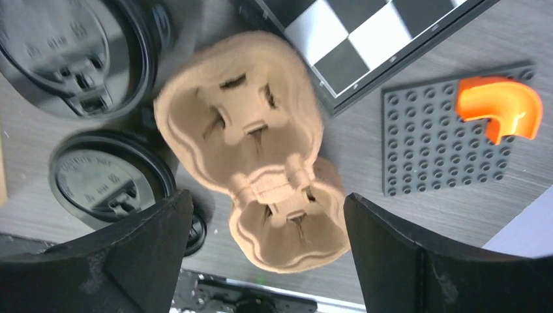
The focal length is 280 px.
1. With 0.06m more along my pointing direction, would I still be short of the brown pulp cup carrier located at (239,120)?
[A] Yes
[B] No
[A]
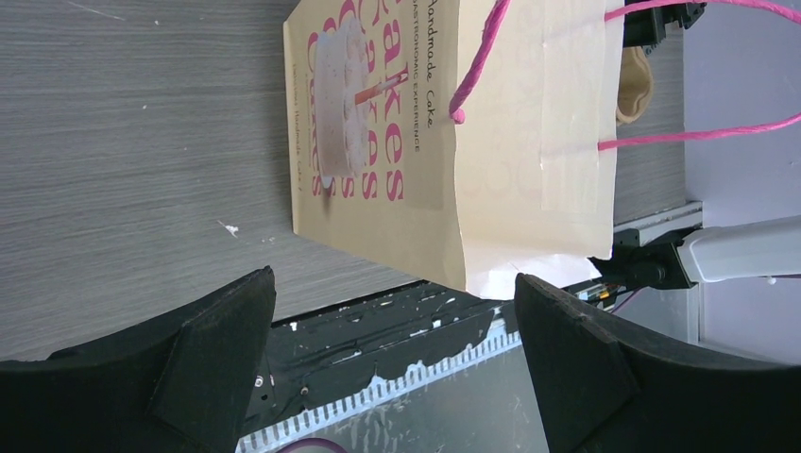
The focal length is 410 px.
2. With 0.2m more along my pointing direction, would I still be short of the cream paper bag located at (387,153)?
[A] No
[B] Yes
[A]
